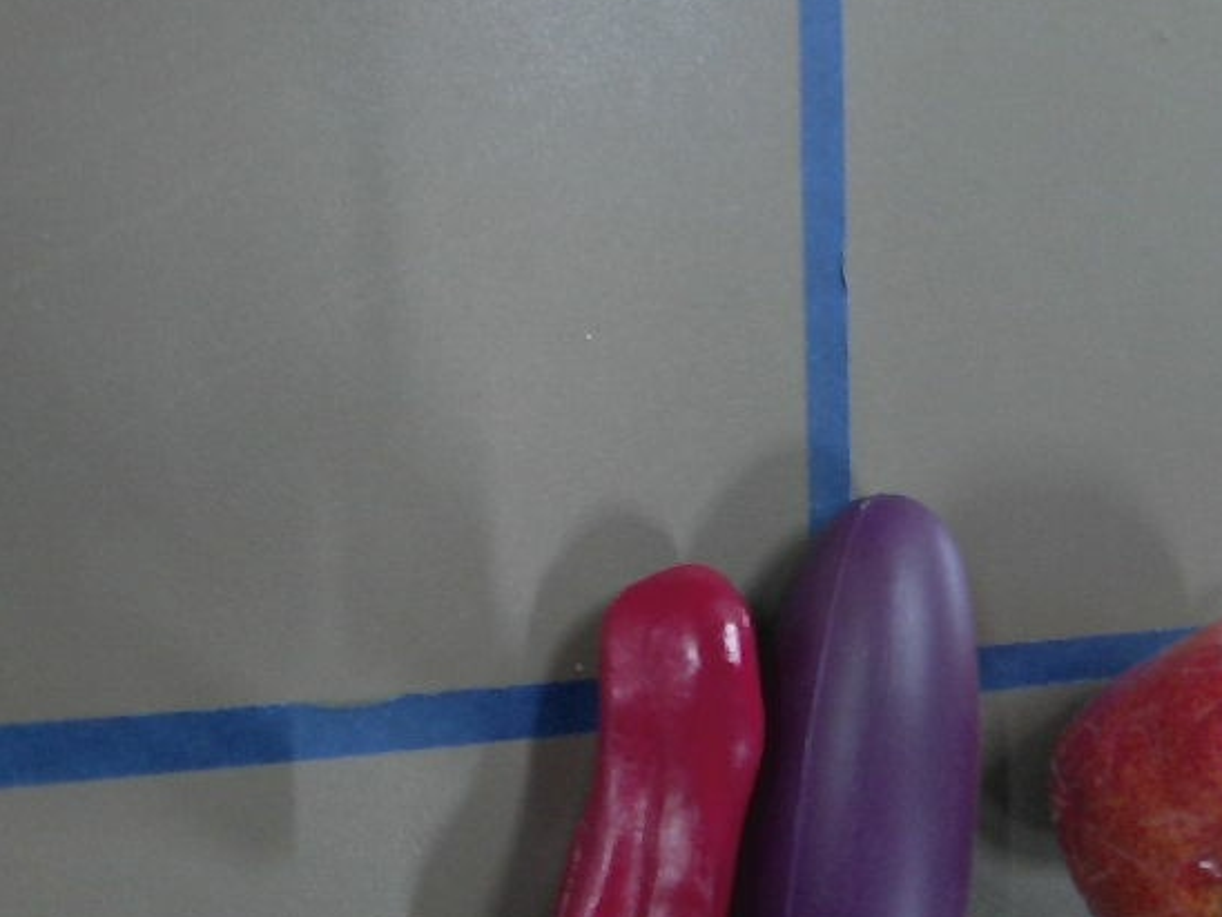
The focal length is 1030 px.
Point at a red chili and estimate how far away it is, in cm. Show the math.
Location: (681, 701)
Opposite edges: (598, 752), (754, 777)
Apparent span = √((754 - 598)² + (777 - 752)²) = 158 px
Physical span ≈ 2.6 cm
Distance = focal length · physical span / apparent span = 1030 · 2.6 / 158 = 16.9 cm
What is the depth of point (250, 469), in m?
0.17
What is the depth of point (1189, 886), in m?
0.17
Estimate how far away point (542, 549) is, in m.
0.19
